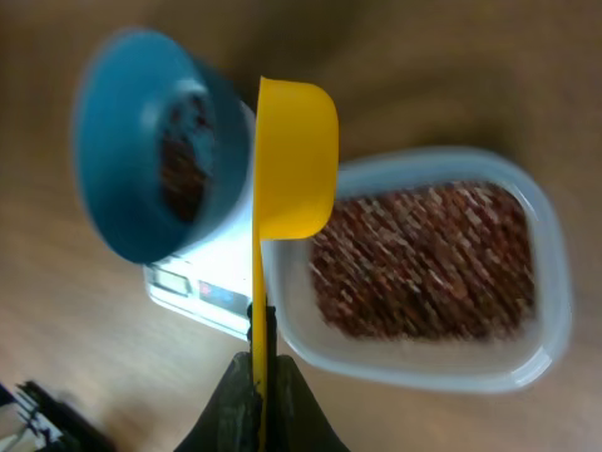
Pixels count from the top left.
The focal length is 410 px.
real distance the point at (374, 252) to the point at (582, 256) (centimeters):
11.3
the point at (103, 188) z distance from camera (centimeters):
34.3
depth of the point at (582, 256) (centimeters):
23.7
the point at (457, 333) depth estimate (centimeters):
24.0
